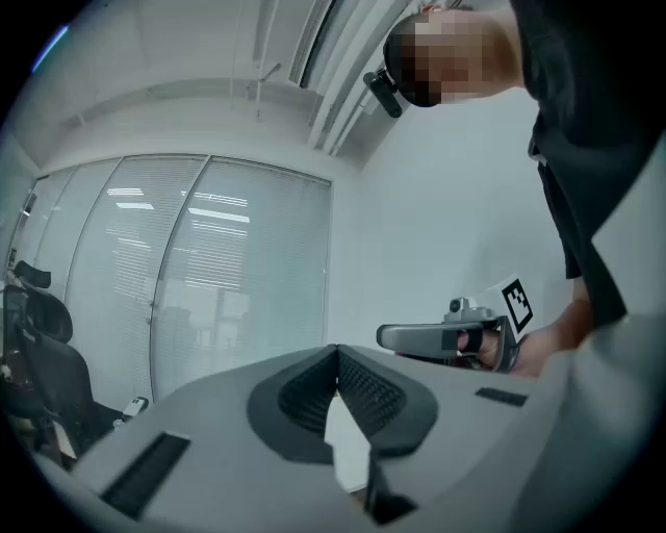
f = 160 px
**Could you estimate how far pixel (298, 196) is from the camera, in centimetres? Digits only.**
117.6

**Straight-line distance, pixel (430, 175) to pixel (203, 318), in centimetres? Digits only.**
149.7

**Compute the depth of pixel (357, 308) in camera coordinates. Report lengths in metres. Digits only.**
1.067

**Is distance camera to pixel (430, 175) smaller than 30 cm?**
no

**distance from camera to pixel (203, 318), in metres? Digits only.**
0.746

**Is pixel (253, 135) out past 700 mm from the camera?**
yes

